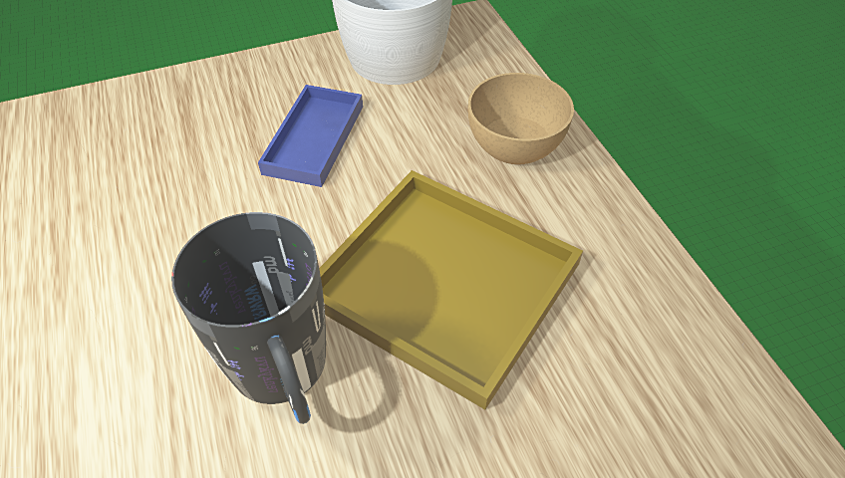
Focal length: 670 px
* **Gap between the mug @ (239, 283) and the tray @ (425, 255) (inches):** 0.5 in
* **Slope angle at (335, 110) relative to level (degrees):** 0 deg
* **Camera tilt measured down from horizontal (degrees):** 51 deg
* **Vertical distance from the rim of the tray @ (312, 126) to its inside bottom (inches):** 0.5 in
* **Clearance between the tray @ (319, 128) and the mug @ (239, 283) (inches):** 5.8 in
